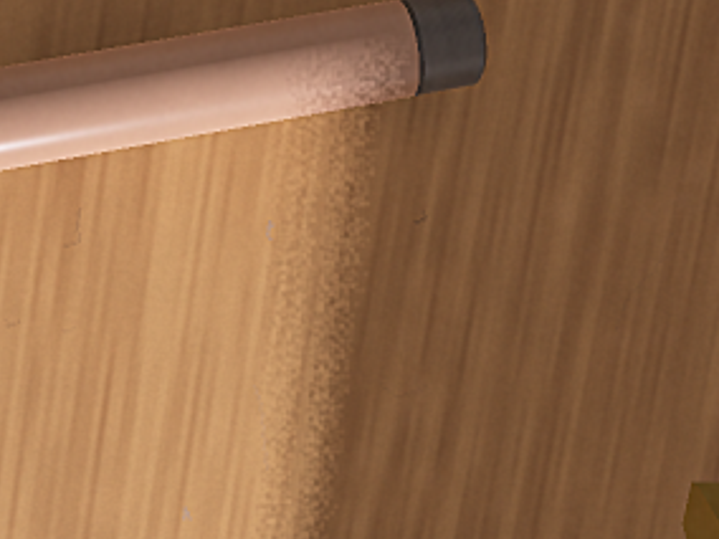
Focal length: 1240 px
[request] How far away does the marker at [150, 92] sit from the point where this was shot (m)? No need to be exact. Digits only.
[reply] 0.21
[request] The surface at [213, 461] to the surface at [682, 1], how far (m)? No need to be exact. Digits only.
[reply] 0.13
[request] How far off is the surface at [408, 173] from whoever took this picture (m)? No need to be exact. Digits only.
[reply] 0.24
